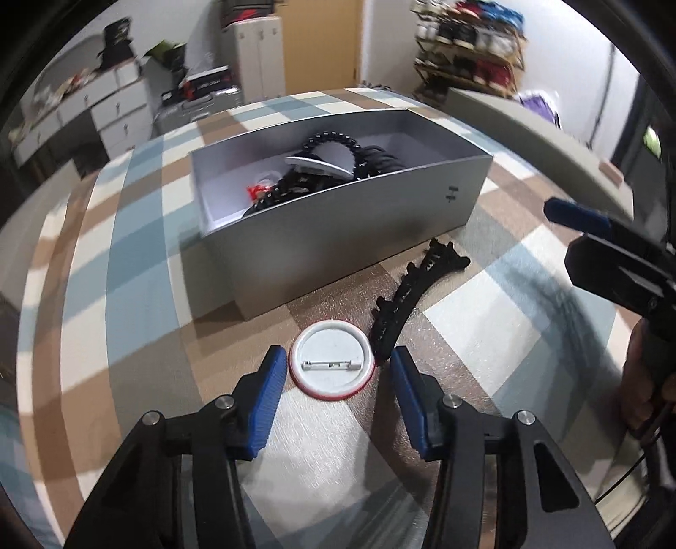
From the camera's viewpoint, the farther of pixel 220,387 and pixel 438,94 is pixel 438,94.
By my estimate, pixel 327,451 is 10.2 cm from the camera.
The camera depth at pixel 155,276 is 15.5 cm.
Out of pixel 192,205 and pixel 187,172, the one further from the camera is pixel 187,172.
